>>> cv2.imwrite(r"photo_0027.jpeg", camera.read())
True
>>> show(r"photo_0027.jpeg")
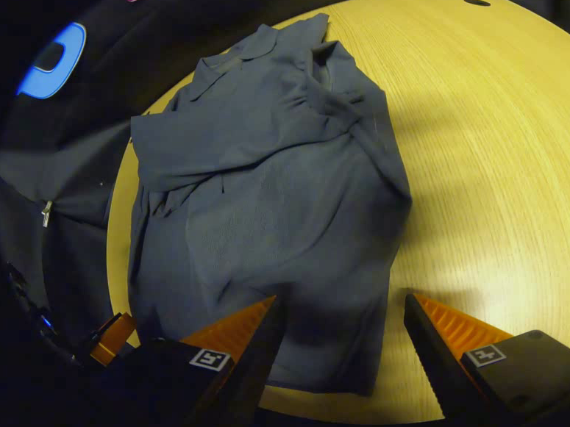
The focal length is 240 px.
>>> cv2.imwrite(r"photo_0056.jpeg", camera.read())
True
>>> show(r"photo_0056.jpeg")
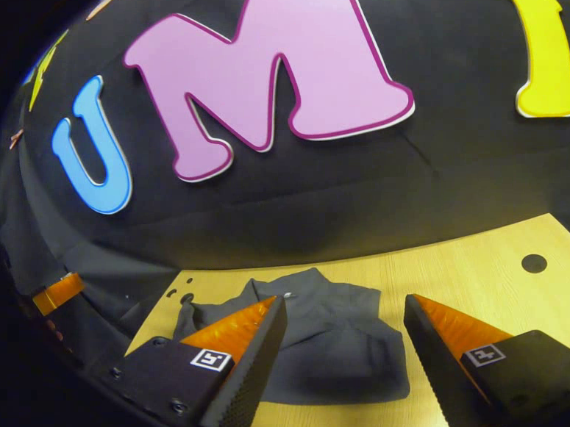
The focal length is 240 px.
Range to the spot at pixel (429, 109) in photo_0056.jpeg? 23cm
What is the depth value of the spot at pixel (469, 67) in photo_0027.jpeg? 14cm
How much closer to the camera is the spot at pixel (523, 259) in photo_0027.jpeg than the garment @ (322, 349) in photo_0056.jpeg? 23cm
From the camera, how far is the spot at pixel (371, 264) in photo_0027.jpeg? 15cm
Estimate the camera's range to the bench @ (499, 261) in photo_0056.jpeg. 29cm
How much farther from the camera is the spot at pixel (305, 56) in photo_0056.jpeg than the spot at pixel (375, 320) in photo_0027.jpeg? 8cm
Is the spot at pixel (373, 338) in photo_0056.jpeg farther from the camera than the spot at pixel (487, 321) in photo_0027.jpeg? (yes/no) yes
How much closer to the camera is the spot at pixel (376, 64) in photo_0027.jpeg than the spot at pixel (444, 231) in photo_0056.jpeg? 18cm
